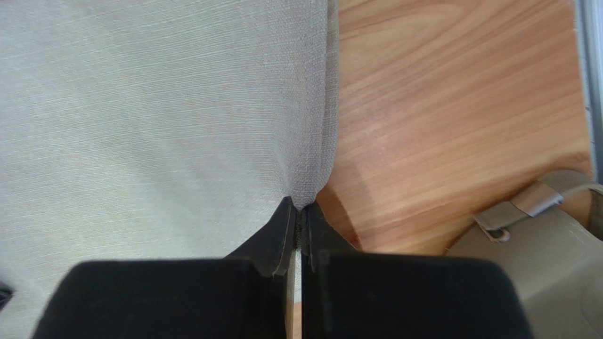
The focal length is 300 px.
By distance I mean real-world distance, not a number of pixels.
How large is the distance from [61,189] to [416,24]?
23.9 centimetres

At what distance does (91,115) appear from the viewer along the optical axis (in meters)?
0.178

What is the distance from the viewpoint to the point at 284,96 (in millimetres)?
168

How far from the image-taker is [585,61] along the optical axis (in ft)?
0.517

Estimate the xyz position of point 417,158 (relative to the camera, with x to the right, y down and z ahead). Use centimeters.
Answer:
(7.2, -0.6, 18.4)

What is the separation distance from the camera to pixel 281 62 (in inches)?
6.33

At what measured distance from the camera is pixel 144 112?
0.176 metres

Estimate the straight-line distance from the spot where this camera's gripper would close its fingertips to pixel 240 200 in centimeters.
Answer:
6.2

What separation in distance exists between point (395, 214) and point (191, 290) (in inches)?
7.33

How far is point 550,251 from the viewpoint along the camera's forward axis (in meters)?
0.163

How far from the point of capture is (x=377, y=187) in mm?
193

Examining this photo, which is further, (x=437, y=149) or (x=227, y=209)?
(x=227, y=209)

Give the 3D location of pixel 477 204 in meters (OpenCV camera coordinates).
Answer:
(0.117, 0.023, 0.196)

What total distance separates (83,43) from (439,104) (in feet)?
0.645

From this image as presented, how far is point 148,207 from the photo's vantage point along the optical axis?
204 mm

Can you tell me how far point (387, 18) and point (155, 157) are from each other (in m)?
0.154

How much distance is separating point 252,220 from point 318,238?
0.121 meters

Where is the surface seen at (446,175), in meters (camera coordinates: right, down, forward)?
(0.093, 0.005, 0.188)

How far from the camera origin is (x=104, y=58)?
0.536 ft

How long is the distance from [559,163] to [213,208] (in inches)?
8.59

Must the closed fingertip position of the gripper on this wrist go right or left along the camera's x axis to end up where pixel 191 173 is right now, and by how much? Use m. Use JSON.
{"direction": "left", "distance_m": 0.067}

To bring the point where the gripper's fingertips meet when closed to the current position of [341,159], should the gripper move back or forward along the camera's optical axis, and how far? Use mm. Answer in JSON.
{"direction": "forward", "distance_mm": 36}

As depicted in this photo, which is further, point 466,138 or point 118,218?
point 118,218

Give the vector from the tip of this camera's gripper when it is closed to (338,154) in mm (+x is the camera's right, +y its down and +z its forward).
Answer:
(25, -26, 34)
